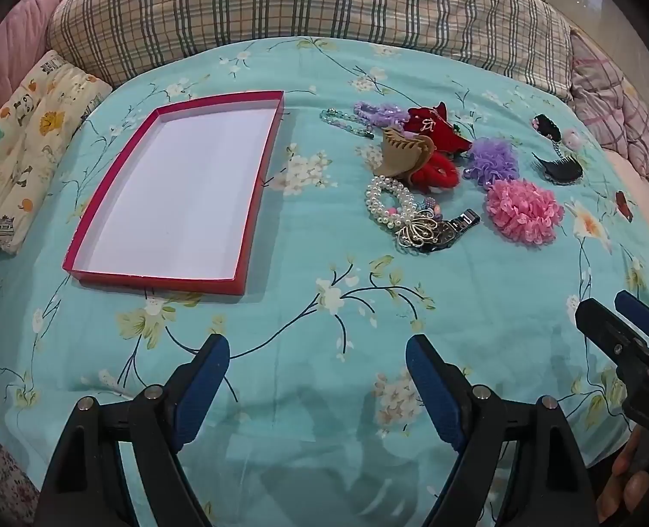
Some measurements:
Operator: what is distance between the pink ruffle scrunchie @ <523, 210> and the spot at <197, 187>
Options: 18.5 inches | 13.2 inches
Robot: 13.2 inches
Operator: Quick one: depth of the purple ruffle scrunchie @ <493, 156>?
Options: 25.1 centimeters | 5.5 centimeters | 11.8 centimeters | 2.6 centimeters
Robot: 25.1 centimeters
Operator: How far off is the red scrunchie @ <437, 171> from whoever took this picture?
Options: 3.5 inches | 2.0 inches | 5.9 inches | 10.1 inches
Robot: 10.1 inches
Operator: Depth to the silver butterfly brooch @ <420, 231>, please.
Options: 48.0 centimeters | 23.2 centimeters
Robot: 23.2 centimeters
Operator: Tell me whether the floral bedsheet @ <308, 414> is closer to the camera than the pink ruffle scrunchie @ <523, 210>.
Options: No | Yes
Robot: Yes
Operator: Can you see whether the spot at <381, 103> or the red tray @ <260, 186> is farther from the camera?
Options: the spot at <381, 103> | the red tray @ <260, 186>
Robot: the spot at <381, 103>
